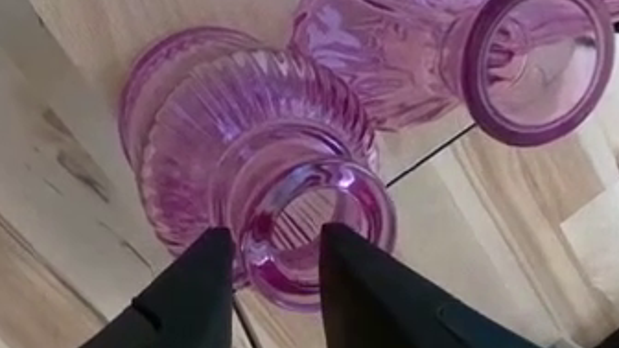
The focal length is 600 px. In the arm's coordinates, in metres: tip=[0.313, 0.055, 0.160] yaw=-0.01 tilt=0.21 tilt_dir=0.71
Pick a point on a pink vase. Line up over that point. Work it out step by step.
Pink vase: at (244, 122)
Going straight down, the gripper lands at: (270, 238)
Error right in the image ≈ 0.000 m
Error up in the image ≈ 0.018 m
Image right, in the arm's axes = (cos(yaw), sin(yaw)) = (cos(-0.01), sin(-0.01)) = (1.000, -0.010)
Image up, in the arm's axes = (-sin(yaw), cos(yaw)) = (0.010, 1.000)
Move = error right × image right + error up × image up = 0.000 × (1.000, -0.010) + 0.018 × (0.010, 1.000) = (0.000, 0.018) m
Goal = tip + move = (0.313, 0.055) + (0.000, 0.018) = (0.313, 0.073) m
Distance to move = √(0.000² + 0.018²) = 0.018 m
Lined up already (within 0.02 m)? 0.018 < 0.02, so yes
